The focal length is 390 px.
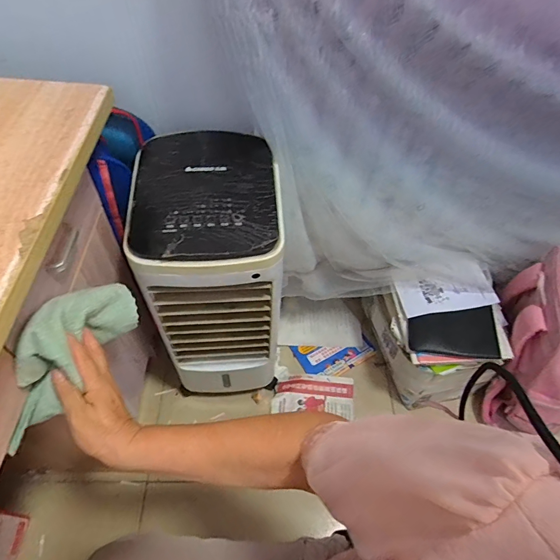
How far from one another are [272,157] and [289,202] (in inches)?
4.31

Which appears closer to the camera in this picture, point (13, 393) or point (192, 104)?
point (13, 393)

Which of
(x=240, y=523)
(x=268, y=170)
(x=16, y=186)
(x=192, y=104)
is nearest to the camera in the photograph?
(x=16, y=186)

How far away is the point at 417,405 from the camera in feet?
3.303

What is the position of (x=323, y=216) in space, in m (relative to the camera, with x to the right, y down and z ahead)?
(0.089, -0.128, 0.784)

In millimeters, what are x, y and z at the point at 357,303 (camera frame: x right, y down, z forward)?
(232, 69, 1153)

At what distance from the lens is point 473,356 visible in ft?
2.699

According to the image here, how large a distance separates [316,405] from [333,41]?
80.7 cm

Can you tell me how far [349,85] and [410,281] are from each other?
48.6 cm

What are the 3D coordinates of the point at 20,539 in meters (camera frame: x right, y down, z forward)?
(-0.533, 0.532, 0.795)

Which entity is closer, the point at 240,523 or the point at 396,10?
the point at 396,10

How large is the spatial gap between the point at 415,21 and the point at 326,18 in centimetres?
12.2

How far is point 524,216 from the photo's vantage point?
0.852 meters

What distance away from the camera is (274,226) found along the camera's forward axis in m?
0.584

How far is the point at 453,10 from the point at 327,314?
78.7 centimetres

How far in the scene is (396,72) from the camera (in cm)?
59.0

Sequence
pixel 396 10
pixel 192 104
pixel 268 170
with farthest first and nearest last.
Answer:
1. pixel 192 104
2. pixel 268 170
3. pixel 396 10

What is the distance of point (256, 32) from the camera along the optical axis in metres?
0.555

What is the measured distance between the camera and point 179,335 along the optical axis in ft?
2.491

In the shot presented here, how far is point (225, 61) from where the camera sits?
23.51 inches

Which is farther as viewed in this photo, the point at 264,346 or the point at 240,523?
the point at 240,523

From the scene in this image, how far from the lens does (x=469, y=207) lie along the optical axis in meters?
0.853

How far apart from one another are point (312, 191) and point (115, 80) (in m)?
0.440
